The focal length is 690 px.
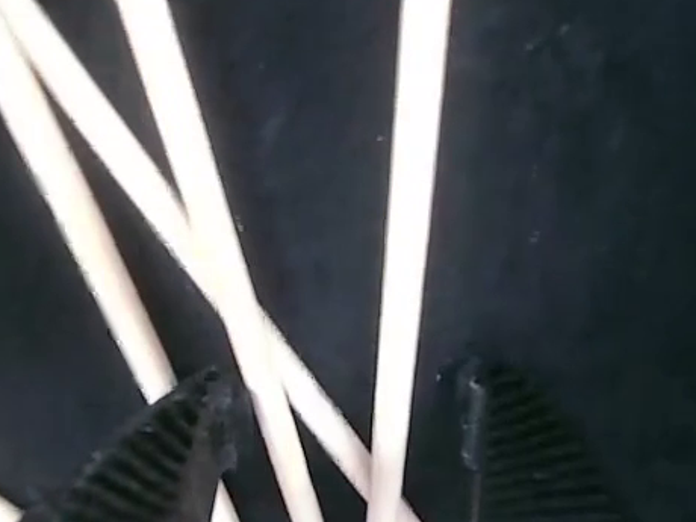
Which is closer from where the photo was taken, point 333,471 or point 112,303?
point 112,303

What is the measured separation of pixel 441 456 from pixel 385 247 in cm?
4.6

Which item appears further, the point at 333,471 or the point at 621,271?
the point at 333,471

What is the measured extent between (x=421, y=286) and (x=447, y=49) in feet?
0.121

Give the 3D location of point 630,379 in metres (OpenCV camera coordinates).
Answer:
(0.048, 0.020, 0.121)

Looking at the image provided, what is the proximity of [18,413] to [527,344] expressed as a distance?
93 mm

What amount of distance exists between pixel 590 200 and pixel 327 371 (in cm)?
5.1

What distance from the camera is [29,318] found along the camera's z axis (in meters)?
0.114

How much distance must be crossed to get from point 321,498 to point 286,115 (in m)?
0.078

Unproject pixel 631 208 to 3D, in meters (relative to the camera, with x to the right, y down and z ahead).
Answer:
(0.042, -0.008, 0.106)

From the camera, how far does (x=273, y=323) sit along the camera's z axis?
0.377 feet

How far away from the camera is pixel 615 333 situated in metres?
0.117

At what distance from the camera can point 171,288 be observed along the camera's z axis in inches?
4.39

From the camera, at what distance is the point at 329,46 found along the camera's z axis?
9.3 centimetres

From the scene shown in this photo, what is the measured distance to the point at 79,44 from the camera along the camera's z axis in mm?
93

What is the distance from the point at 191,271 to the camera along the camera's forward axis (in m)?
0.110

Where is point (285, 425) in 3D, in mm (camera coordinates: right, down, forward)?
(-11, 30, 124)

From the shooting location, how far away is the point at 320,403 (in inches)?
4.84

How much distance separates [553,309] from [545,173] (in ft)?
0.079

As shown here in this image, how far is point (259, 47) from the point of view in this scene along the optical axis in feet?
0.305
